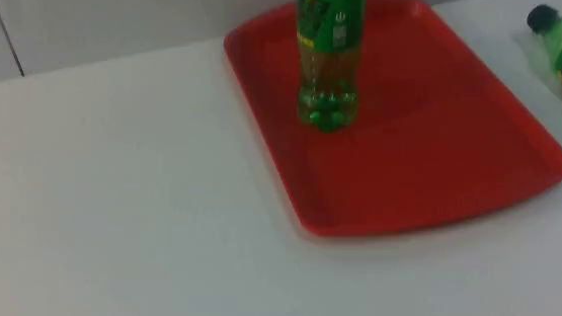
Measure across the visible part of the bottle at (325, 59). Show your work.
Real span: about 5.2 cm
Endpoints: (301, 59), (357, 59)
Apparent span = 357 - 301 = 56 px
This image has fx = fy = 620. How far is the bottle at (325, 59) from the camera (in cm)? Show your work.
Distance = focal length * real span / apparent span = 620 * 5.2 / 56 = 57.6 cm
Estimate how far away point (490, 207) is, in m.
0.531
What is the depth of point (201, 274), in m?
0.514
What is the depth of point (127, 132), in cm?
64.6
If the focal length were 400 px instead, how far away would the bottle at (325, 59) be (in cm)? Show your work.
Distance = focal length * real span / apparent span = 400 * 5.2 / 56 = 37.1 cm
